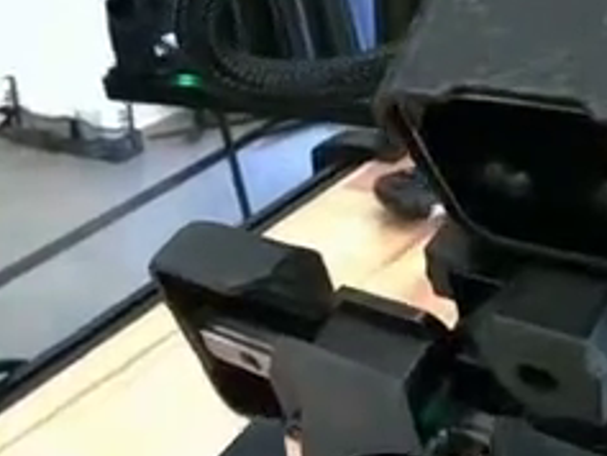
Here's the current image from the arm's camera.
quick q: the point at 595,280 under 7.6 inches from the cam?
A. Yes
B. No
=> A
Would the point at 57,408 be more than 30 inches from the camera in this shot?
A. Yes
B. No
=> B
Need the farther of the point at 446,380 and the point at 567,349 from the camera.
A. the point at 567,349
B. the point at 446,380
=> B
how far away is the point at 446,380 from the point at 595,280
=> 1.2 inches
